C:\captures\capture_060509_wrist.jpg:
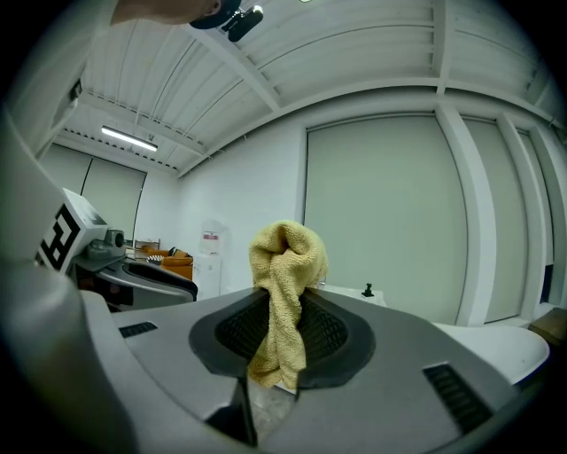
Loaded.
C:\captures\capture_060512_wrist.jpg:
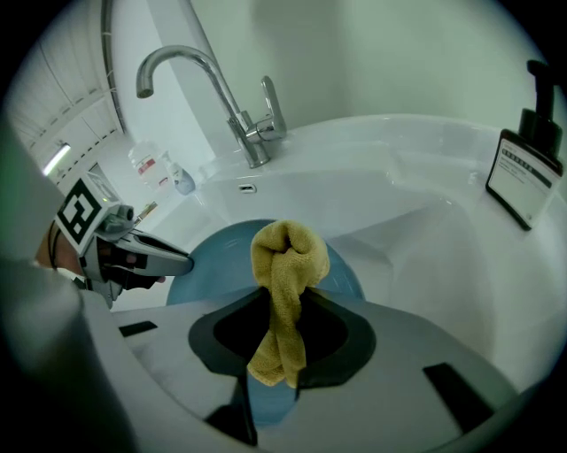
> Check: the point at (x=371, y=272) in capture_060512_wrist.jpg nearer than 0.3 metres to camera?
yes
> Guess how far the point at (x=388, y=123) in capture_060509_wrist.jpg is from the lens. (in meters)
1.02
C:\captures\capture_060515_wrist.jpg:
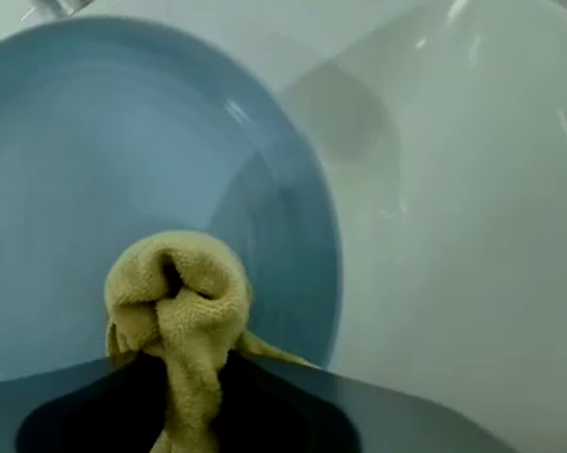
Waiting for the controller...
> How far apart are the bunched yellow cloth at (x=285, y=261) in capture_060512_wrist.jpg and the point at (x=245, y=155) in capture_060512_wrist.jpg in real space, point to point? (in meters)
0.24
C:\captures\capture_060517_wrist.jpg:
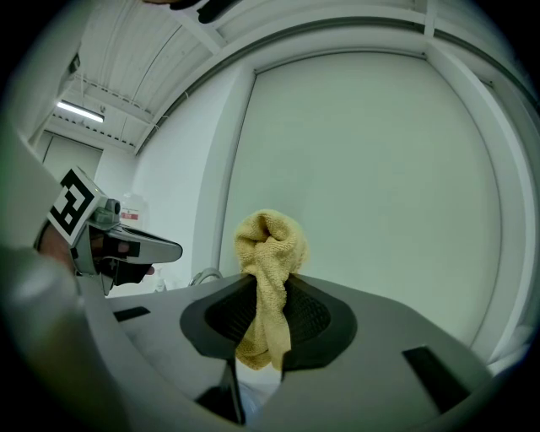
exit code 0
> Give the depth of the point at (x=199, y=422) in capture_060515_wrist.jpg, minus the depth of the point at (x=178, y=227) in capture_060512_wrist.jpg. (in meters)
-0.31
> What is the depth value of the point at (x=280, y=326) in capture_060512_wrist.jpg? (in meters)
0.09
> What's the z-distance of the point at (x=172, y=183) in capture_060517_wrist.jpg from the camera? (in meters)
0.73
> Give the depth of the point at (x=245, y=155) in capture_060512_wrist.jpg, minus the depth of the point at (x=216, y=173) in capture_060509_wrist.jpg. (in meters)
-2.05
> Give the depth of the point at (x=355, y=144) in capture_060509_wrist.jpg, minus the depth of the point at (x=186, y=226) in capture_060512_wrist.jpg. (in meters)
0.79
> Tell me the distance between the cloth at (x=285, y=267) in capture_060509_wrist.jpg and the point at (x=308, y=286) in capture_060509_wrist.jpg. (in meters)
0.03
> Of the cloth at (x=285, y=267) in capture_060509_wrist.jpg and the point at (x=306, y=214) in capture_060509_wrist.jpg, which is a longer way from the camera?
point at (x=306, y=214) in capture_060509_wrist.jpg
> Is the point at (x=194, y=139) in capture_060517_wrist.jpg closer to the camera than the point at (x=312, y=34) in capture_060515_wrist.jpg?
no
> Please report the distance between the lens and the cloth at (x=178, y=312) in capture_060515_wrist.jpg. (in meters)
0.08
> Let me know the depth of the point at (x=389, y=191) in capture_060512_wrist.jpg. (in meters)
0.11
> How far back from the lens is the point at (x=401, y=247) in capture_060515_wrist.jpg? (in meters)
0.14
